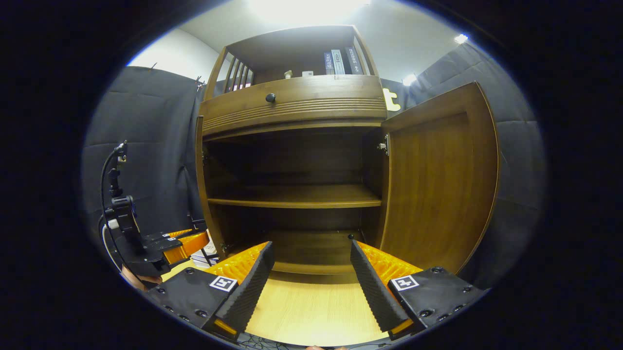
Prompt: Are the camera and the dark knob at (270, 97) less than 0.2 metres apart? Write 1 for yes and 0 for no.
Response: 0

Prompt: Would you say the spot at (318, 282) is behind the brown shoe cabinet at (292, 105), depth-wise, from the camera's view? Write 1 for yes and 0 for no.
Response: 1

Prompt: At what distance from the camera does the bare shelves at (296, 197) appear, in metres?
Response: ~0.479 metres.

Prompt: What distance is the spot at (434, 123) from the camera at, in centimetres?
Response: ~15.2 centimetres.

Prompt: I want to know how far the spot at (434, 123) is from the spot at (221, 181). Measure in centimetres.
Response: ~65.6 centimetres.

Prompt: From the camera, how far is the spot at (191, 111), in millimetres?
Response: ~956 millimetres.

